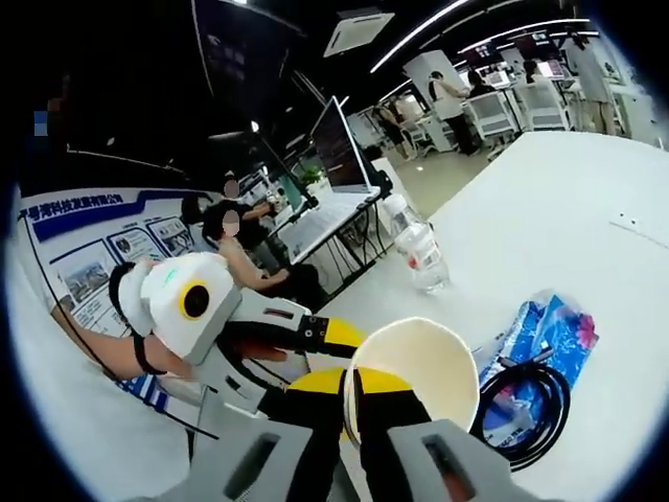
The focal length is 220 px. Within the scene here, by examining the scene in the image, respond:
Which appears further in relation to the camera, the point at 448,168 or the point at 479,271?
the point at 448,168

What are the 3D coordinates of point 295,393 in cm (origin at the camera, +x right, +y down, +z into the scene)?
(-1.9, 5.0, 7.2)

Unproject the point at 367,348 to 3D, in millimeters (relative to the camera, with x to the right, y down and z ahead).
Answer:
(10, 40, 97)

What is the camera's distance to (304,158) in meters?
4.478

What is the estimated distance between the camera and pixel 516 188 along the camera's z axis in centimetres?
40.2

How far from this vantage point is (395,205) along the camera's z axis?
28.6cm

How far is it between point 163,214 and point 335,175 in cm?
290.3

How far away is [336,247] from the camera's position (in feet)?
6.025

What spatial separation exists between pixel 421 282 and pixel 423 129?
4079 millimetres

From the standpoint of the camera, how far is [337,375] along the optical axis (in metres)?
0.089

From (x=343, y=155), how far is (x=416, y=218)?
32.0 cm

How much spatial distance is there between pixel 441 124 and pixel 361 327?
3776 millimetres

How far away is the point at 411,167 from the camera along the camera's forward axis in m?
3.830

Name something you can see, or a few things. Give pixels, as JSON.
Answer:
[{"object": "cup", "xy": [418, 360]}, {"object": "blue pack", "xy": [548, 331]}, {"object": "black cable coil", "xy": [523, 408]}]

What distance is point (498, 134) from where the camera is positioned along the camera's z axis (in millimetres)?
1804

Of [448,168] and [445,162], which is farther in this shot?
[445,162]

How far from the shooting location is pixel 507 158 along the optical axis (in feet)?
1.739

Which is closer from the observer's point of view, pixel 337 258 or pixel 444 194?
pixel 337 258
